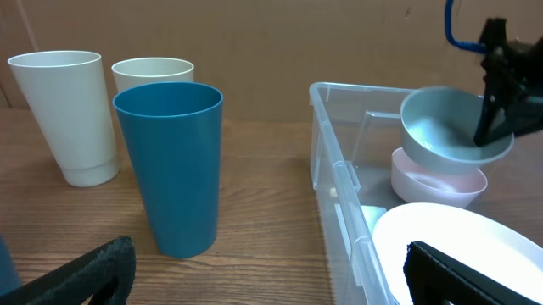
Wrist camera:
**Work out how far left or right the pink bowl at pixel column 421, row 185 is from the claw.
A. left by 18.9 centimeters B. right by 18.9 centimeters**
B. right by 18.9 centimeters

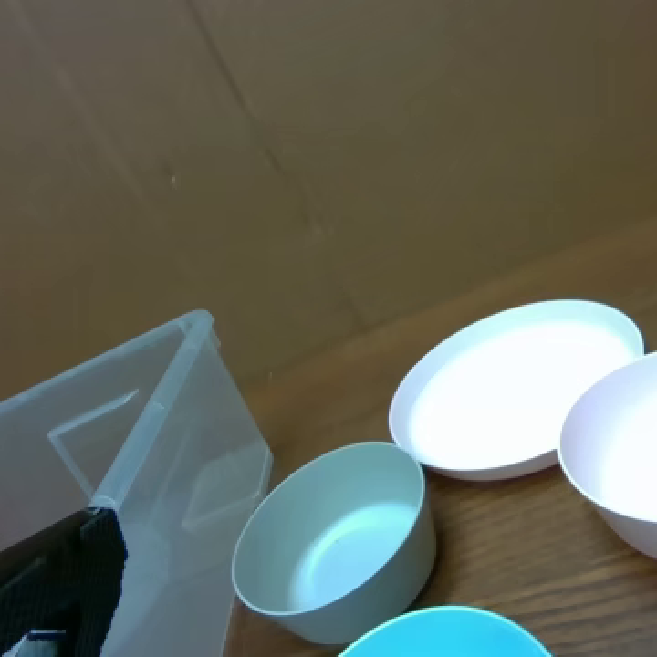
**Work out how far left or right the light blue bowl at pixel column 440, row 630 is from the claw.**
Right by 1.8 centimeters.

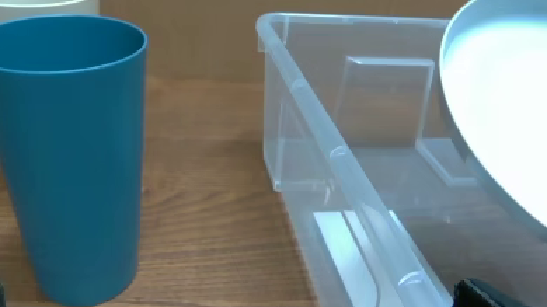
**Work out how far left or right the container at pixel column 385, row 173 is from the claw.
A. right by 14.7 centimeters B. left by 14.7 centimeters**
A. right by 14.7 centimeters

